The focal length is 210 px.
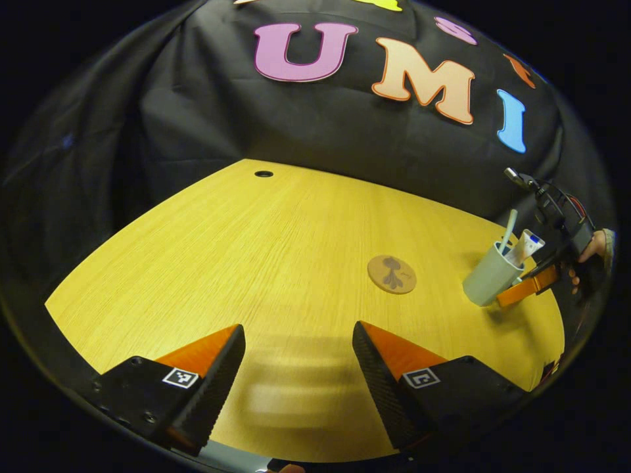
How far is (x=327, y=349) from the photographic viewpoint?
186 mm

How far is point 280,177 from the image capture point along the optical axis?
1.850 feet

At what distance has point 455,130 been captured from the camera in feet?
1.560

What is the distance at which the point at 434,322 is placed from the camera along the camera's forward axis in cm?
22.9

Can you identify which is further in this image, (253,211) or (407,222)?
(407,222)

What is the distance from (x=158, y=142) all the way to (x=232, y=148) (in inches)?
11.13

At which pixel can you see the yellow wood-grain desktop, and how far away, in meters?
(249, 263), 0.271 meters

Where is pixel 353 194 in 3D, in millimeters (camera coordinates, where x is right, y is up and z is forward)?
(103, 127, 541)

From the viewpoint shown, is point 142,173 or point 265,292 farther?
point 142,173

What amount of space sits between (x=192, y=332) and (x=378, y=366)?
0.592 feet

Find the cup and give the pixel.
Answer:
(489,279)

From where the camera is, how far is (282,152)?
631mm

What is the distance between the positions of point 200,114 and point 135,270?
0.589 meters

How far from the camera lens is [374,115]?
19.95 inches

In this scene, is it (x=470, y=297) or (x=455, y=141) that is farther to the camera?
(x=455, y=141)

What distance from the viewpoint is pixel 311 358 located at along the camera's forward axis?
174mm

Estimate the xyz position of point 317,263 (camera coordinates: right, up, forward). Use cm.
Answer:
(0.3, -4.3, 29.6)

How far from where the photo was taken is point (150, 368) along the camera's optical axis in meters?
0.053

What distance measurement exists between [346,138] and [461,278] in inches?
20.76
